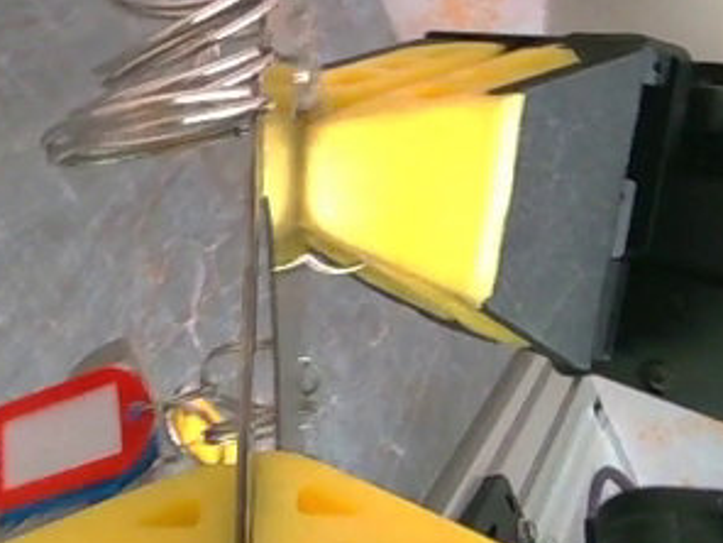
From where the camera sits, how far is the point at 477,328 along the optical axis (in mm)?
177

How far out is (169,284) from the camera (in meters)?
0.39

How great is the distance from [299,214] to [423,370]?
16.01 inches

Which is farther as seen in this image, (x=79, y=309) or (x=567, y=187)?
(x=79, y=309)

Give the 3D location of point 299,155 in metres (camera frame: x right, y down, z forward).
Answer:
(-0.010, -0.019, 0.157)

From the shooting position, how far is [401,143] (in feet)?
0.51

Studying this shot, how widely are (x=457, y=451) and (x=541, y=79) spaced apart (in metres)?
0.42

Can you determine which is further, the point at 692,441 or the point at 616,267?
the point at 692,441

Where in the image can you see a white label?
(54, 441)

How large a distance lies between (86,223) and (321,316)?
0.16 metres

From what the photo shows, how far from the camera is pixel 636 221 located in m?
0.20

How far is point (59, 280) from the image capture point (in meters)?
0.34

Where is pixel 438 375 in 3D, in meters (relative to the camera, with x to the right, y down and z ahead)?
(0.042, 0.058, 0.571)

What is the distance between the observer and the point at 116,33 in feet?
1.32

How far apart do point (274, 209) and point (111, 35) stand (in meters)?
0.28

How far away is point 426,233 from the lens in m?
0.16

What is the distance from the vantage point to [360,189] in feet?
0.52

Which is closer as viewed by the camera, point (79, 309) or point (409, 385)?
point (79, 309)
